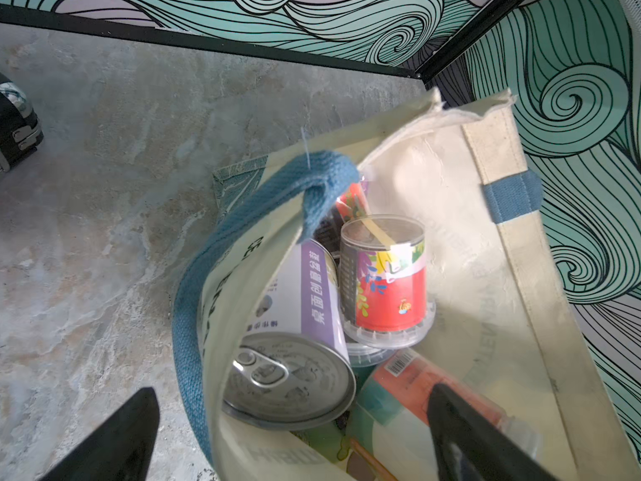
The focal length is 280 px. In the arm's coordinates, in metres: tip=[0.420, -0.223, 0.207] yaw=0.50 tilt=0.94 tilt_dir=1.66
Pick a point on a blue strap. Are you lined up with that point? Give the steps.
Blue strap: at (514, 193)
Spot straight below the gripper: (241, 380)
Error right in the image ~ 0.241 m
Error up in the image ~ 0.141 m
Image right, in the arm's axes = (cos(yaw), sin(yaw)) = (cos(0.50), sin(0.50)) = (0.878, 0.479)
Image up, in the arm's axes = (-sin(yaw), cos(yaw)) = (-0.479, 0.878)
Move = error right * image right + error up * image up = 0.241 * (0.878, 0.479) + 0.141 * (-0.479, 0.878) = (0.144, 0.239) m
Goal = tip + move = (0.420, -0.223) + (0.144, 0.239) = (0.564, 0.016) m
Length of the move = sqrt(0.144**2 + 0.239**2) = 0.279 m
Lined up (within 0.02 m)? 0.279 >= 0.02, so no
